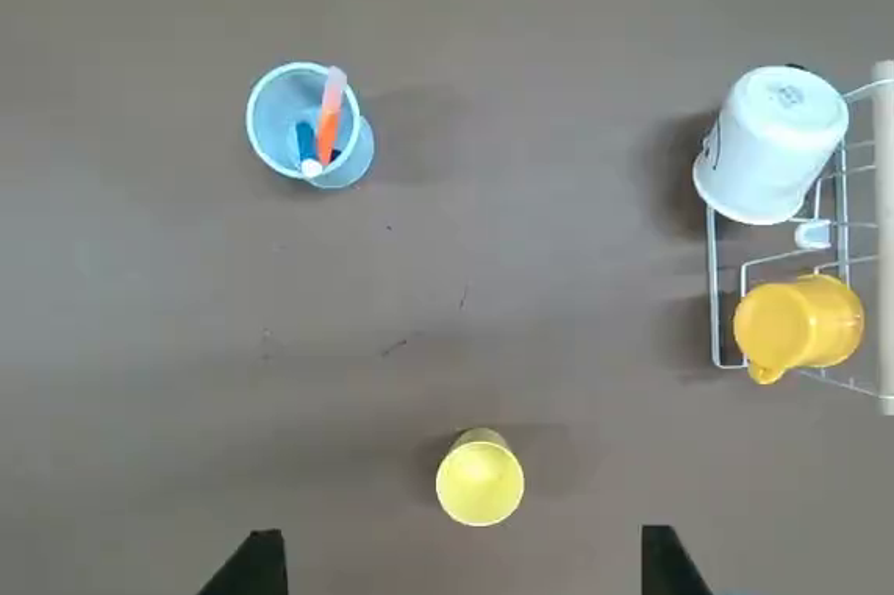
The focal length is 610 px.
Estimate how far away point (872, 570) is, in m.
0.619
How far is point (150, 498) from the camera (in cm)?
60.1
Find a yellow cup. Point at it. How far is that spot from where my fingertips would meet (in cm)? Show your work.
Where the fingertips would meet: pixel (468, 530), depth: about 15.6 cm
Yellow cup: pixel (480, 480), depth: about 55.8 cm
Ahead = object depth - fingertip depth = 55.8 - 15.6 = 40.2 cm
Right of the fingertips: about -1.1 cm
Down from the fingertips: about 9.5 cm
Distance = sqrt(ahead^2 + right^2 + down^2) = sqrt(40.2^2 + (-1.1)^2 + 9.5^2) = 41.3 cm
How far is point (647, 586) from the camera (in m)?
0.133
